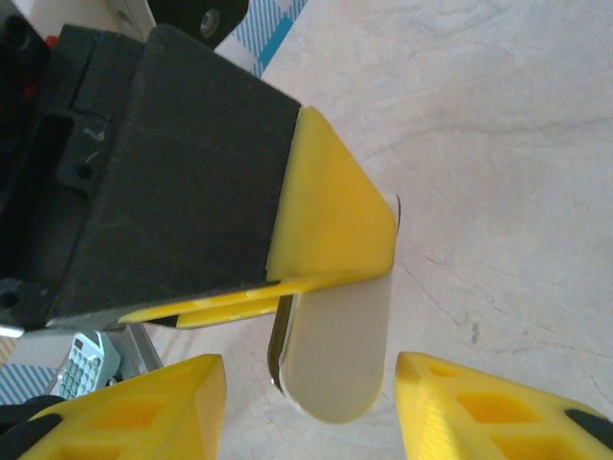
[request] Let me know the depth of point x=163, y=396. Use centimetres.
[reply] 7.0cm
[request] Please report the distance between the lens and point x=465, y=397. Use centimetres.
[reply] 6.9cm
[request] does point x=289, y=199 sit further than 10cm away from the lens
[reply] No
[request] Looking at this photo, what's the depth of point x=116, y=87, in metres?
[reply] 0.073m
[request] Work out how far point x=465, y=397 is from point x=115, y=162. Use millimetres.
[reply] 75mm
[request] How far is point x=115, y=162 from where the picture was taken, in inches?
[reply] 2.5in
